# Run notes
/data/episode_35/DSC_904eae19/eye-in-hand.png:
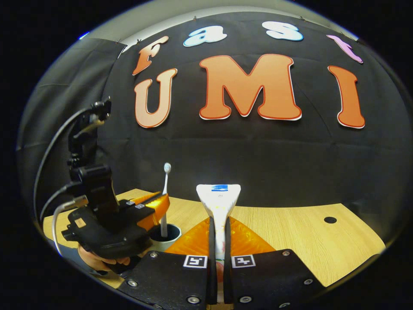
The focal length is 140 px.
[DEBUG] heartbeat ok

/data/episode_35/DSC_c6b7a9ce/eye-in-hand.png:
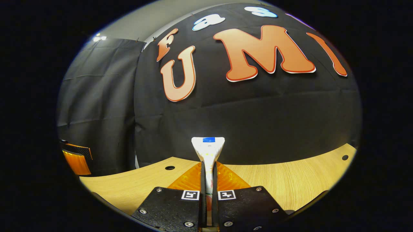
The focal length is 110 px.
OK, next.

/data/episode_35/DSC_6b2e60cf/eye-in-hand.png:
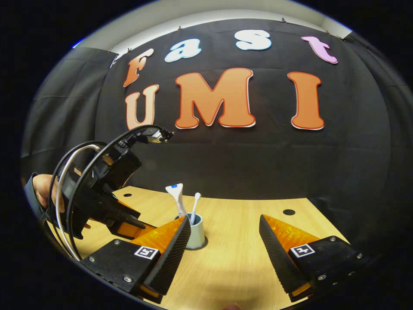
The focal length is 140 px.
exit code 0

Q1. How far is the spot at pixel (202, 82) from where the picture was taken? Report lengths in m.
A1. 0.537 m.

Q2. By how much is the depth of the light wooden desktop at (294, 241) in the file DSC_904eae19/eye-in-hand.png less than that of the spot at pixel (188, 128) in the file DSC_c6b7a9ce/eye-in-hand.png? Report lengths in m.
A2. 0.258 m.

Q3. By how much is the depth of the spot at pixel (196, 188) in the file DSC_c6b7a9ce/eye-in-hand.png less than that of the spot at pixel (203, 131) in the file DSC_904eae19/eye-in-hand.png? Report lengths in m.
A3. 0.431 m.

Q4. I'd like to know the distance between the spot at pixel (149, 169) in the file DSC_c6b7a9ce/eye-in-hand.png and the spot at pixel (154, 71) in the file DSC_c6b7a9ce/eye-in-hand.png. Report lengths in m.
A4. 0.718 m.

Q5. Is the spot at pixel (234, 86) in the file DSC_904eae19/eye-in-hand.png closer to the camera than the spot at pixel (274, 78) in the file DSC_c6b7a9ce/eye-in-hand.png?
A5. No.

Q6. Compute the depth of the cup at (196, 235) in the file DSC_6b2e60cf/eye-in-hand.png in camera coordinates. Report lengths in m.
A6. 0.296 m.

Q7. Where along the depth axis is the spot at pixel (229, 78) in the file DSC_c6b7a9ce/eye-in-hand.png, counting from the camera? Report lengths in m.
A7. 0.346 m.

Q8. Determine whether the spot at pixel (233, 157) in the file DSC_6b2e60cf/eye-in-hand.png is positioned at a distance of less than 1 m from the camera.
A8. Yes.

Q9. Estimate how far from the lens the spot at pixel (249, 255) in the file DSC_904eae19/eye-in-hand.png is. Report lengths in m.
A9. 0.059 m.

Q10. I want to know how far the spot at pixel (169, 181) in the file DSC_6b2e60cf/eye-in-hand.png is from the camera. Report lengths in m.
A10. 0.717 m.

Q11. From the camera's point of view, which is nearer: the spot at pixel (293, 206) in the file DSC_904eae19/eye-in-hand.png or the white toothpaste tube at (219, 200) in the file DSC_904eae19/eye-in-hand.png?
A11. The white toothpaste tube at (219, 200) in the file DSC_904eae19/eye-in-hand.png.

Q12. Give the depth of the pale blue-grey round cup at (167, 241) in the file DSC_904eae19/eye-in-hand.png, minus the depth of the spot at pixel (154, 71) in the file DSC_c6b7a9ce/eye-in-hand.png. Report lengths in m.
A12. -0.403 m.

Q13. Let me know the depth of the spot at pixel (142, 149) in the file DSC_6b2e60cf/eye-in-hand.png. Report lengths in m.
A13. 0.734 m.

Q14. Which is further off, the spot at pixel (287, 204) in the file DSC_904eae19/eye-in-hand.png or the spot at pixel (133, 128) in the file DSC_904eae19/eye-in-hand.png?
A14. The spot at pixel (133, 128) in the file DSC_904eae19/eye-in-hand.png.

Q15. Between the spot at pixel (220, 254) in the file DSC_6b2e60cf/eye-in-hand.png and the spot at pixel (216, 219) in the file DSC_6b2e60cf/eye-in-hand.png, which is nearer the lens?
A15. The spot at pixel (220, 254) in the file DSC_6b2e60cf/eye-in-hand.png.

